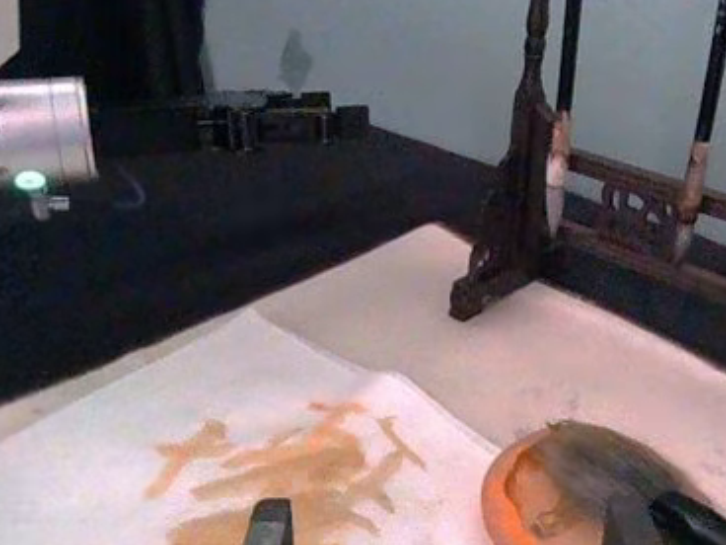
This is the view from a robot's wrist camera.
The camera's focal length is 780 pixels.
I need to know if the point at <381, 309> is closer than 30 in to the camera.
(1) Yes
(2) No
(1)
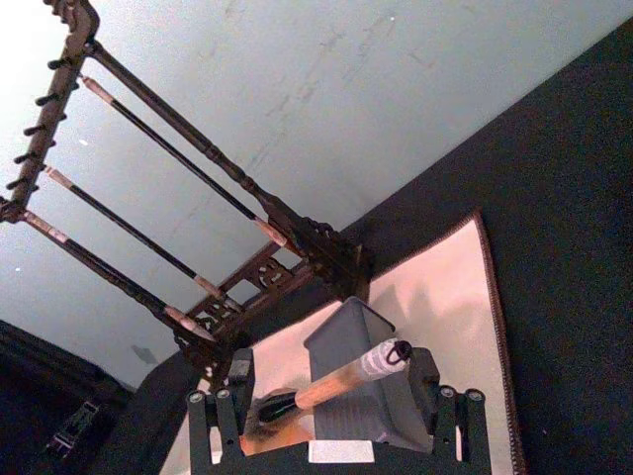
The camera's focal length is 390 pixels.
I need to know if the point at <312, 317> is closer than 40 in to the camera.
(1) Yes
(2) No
(1)
